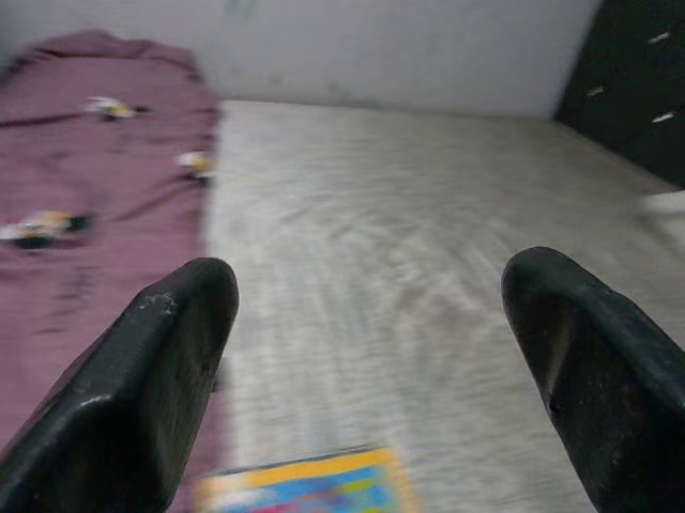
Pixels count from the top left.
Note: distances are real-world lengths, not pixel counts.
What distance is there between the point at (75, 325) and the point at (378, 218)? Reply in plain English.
Around 53.1 centimetres.

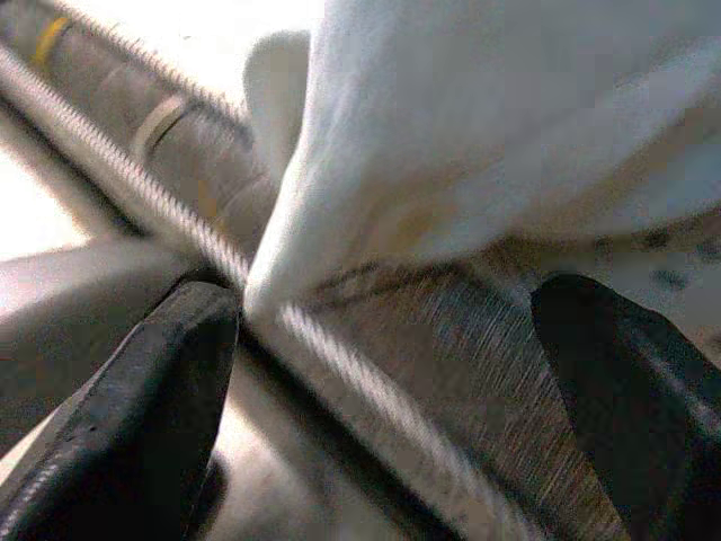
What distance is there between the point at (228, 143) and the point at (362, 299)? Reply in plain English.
Around 8.9 centimetres.

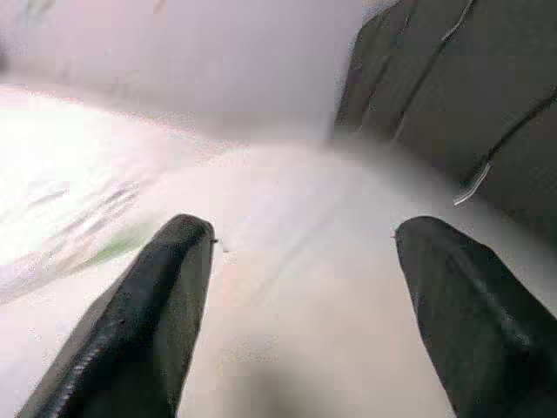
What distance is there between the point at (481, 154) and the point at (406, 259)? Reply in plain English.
Around 34.5 centimetres.

